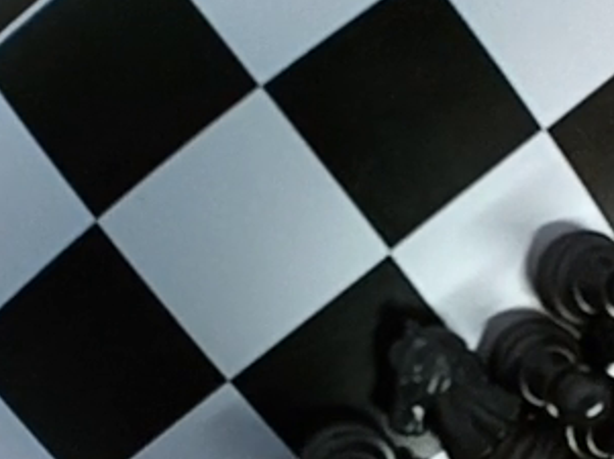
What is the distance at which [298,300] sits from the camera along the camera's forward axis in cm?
10.3

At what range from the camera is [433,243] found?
10.4cm

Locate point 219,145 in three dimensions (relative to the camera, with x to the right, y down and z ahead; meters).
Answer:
(-0.013, -0.012, 0.101)

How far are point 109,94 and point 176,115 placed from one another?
0.011m

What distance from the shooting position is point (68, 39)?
98 mm

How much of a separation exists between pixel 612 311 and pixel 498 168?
0.029 metres

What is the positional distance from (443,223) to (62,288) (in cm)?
5.9

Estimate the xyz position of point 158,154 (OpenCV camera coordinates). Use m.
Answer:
(-0.022, -0.011, 0.100)

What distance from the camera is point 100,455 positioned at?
0.339ft

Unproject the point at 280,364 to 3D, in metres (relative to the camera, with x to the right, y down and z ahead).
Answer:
(-0.004, 0.021, 0.104)

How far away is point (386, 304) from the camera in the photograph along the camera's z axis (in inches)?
4.10

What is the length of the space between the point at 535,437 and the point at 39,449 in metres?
0.078

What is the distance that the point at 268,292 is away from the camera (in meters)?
0.103

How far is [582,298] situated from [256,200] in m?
0.051

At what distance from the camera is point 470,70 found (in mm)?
102

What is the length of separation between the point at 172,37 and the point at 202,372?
0.051m

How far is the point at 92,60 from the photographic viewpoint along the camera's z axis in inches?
3.88

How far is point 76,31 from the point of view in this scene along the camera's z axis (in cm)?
9.8
